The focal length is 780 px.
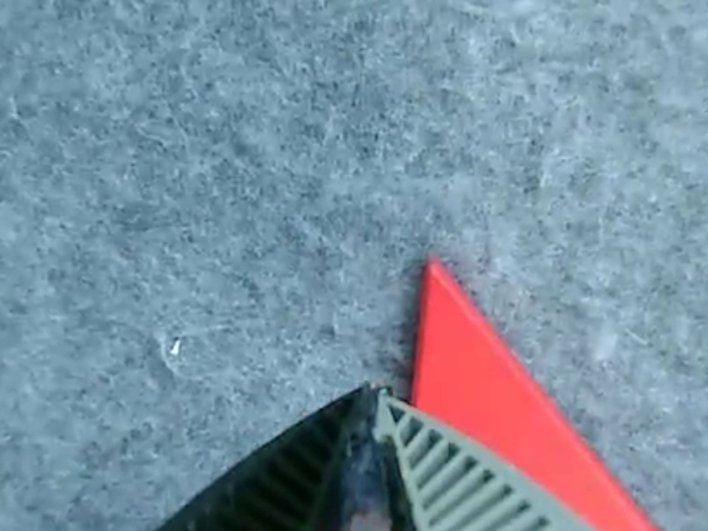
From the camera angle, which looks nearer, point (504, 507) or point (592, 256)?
point (504, 507)

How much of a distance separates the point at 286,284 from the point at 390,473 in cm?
5.1

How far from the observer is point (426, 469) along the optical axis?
0.108 meters

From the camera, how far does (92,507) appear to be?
0.159m

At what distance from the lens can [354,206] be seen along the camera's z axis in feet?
0.494

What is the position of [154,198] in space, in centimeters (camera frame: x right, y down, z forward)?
(-3.8, -1.3, 15.3)

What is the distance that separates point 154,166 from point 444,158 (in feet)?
0.180

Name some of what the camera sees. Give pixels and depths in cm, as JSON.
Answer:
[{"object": "red triangle", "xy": [520, 421], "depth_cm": 14.3}]

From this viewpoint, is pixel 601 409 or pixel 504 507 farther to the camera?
pixel 601 409

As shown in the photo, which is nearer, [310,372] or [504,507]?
[504,507]

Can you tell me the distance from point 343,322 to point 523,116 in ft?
0.171

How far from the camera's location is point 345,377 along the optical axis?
153 millimetres

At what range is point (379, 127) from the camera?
149 millimetres

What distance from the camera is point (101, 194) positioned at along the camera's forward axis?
153 millimetres

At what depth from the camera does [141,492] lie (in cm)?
15.8

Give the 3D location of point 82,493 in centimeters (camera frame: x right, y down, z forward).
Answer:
(-5.4, 4.6, 15.8)

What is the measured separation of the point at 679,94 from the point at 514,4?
0.035 metres

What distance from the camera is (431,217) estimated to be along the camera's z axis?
15.0 cm
